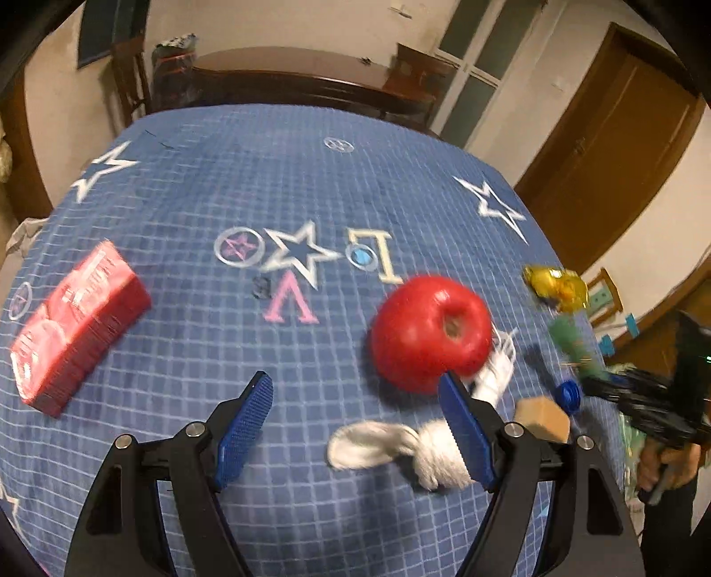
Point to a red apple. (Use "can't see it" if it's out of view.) [429, 333]
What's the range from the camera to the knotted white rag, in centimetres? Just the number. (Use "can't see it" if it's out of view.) 13.8
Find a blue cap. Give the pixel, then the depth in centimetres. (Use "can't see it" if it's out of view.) [568, 394], 20.5 centimetres
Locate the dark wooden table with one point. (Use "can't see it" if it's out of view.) [289, 84]
